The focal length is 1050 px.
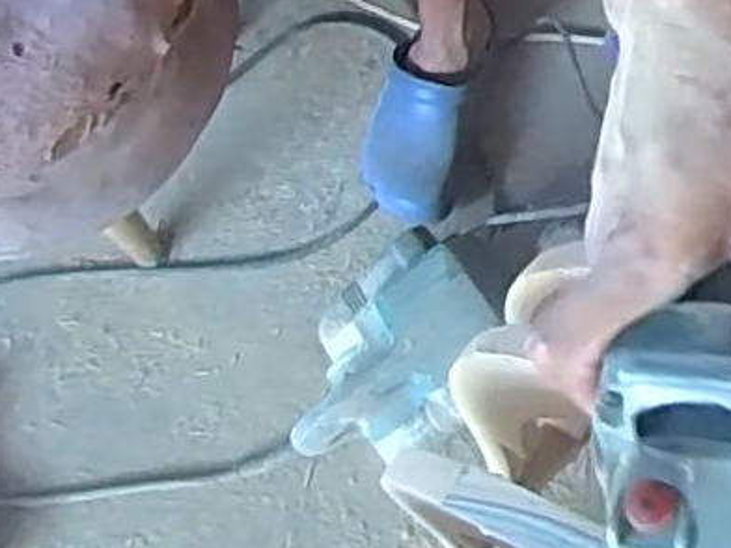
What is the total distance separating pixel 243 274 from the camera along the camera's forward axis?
111.6 centimetres

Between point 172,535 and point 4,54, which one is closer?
point 4,54

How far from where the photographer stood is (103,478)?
107.9 centimetres

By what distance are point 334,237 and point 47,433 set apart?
0.35m

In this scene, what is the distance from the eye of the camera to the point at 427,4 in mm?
1001

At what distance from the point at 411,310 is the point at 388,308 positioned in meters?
0.02

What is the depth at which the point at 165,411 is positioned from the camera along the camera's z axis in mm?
1091

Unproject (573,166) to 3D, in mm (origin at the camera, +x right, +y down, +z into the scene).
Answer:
(221, -114, 1096)

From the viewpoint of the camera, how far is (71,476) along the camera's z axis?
3.549ft

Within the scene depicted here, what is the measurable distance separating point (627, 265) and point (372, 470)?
0.79m

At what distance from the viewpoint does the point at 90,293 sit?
1.12m

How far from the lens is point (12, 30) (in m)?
0.73

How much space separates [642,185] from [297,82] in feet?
2.92

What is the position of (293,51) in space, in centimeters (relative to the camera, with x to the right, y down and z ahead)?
(-7.9, -24.8, 117.3)

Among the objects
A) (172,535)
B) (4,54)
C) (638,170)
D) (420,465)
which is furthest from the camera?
(172,535)

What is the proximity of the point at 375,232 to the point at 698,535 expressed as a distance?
33.04 inches

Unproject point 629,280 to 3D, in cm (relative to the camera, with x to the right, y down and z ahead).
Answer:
(8.0, 0.2, 31.2)

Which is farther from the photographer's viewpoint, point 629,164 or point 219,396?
point 219,396

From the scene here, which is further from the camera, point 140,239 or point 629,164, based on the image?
point 140,239

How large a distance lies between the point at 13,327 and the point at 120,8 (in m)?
0.49

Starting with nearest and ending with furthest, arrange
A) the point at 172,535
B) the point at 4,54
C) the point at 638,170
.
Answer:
the point at 638,170 → the point at 4,54 → the point at 172,535

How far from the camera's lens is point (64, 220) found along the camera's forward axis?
853mm

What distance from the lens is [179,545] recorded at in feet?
3.43
